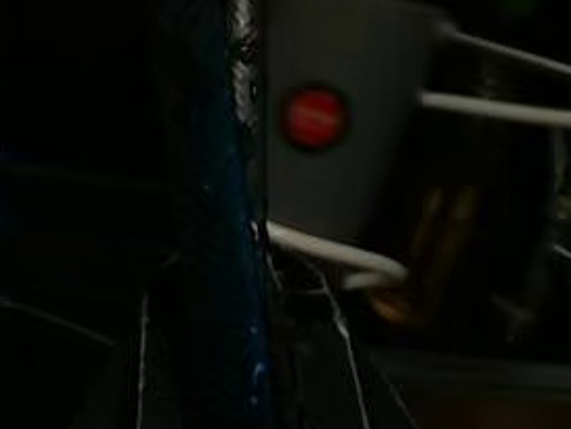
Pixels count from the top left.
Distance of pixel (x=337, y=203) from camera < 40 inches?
Yes.

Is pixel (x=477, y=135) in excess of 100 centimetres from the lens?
No.

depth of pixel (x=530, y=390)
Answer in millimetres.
Roughly 688 millimetres.

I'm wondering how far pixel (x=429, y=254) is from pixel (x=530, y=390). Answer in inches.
Somewhere around 5.7 inches.

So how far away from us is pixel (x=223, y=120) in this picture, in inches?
2.8 inches from the camera.

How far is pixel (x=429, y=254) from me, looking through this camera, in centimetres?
I'd estimate 64.0 centimetres.

